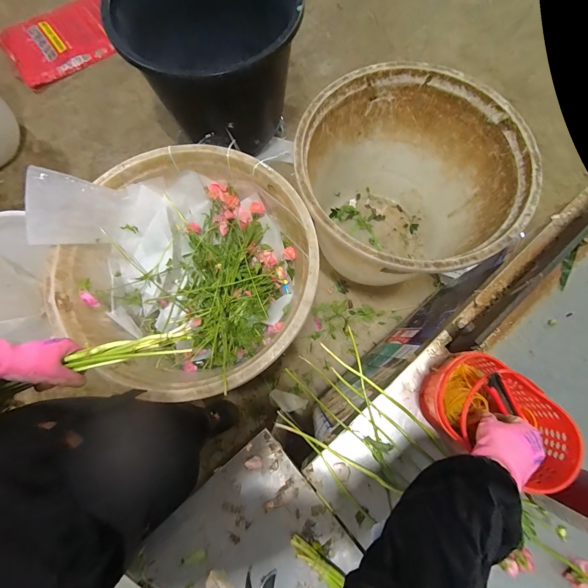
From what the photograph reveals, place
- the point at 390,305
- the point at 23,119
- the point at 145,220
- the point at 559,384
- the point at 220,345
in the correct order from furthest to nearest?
1. the point at 23,119
2. the point at 390,305
3. the point at 220,345
4. the point at 145,220
5. the point at 559,384

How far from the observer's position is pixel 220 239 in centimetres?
110.6

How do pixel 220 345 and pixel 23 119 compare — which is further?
pixel 23 119

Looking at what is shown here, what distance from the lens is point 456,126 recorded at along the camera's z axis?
3.638ft

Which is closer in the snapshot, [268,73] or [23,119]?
[268,73]

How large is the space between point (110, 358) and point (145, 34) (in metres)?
1.492

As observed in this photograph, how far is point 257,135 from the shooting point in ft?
4.366

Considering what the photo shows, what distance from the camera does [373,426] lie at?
510 millimetres

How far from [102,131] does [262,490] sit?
222.4 cm

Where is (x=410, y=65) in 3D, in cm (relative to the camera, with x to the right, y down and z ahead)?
(39.8, -77.5, 100.6)

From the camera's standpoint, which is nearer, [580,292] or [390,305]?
[580,292]

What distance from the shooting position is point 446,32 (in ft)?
6.289

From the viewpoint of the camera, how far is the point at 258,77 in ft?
3.495

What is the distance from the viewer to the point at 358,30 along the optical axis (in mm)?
1917

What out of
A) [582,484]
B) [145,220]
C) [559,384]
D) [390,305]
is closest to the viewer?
[582,484]

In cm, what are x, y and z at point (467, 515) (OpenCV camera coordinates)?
(17.1, 21.8, 29.2)

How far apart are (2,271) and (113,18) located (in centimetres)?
107.1

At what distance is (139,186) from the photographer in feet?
3.116

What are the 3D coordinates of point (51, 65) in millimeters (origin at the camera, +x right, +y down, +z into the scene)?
(-1507, -1417, 1839)

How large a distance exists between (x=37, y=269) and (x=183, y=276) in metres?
0.680

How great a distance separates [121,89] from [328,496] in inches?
86.65

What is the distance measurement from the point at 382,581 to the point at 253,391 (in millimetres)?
1086

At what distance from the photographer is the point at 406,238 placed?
4.744 feet
